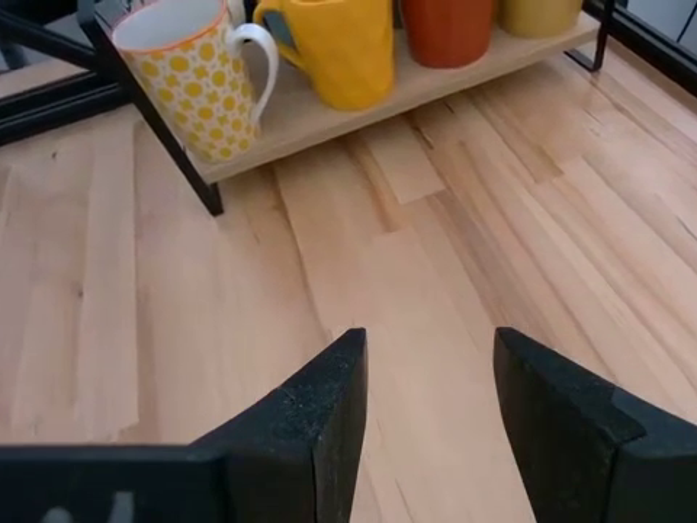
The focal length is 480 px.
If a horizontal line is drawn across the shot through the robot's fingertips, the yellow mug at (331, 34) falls above it.
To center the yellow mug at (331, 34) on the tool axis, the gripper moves 0.06 metres left and 0.09 metres up.
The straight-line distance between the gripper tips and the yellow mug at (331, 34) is 0.32 metres.
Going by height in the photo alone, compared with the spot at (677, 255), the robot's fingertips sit lower.
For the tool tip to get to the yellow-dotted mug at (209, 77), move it 0.14 metres left, 0.06 metres up and 0.26 metres forward.
